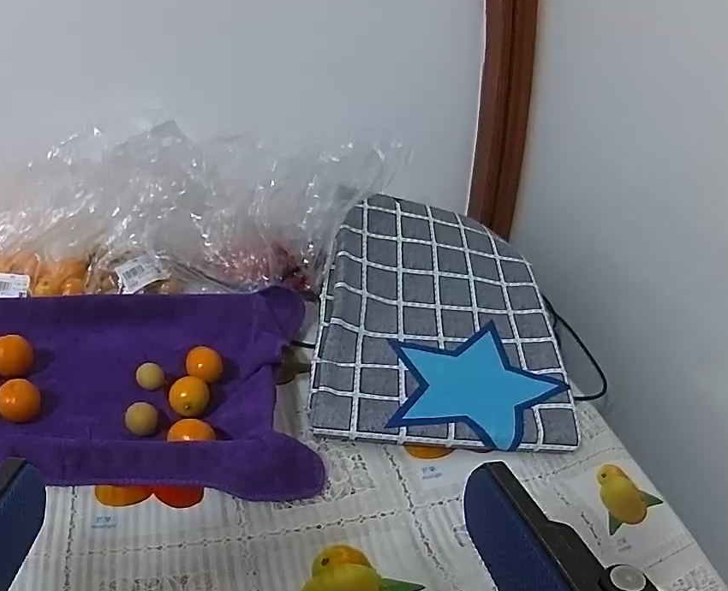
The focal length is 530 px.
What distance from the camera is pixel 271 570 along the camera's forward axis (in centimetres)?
30.7

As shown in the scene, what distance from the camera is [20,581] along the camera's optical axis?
10.07 inches

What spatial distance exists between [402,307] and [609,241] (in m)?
0.28

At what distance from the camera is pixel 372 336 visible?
1.664 feet

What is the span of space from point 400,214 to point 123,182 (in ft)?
1.08

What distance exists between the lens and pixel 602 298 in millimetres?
605

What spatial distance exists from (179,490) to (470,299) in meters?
0.35

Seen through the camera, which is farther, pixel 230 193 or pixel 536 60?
pixel 536 60

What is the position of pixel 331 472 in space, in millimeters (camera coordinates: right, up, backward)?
(-21, -134, -387)

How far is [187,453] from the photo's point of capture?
13.63 inches

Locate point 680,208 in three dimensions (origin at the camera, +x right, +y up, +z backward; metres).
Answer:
(0.337, 0.091, -0.477)

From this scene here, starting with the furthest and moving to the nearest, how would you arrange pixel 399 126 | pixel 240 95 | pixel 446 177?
pixel 446 177
pixel 399 126
pixel 240 95

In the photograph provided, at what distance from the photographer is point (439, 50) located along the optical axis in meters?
0.67

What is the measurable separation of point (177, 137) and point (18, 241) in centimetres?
23.6

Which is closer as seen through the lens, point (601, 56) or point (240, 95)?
point (601, 56)

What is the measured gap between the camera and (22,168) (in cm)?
51.4

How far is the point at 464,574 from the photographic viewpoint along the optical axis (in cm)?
31.8

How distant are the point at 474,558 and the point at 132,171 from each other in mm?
542

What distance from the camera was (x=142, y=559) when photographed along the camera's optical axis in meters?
0.29

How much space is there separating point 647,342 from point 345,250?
0.36 metres

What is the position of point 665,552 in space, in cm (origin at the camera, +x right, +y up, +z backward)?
(25.5, -19.7, -33.9)

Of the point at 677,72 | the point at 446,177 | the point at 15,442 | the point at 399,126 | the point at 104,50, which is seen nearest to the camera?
the point at 15,442

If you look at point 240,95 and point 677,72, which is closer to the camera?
point 677,72
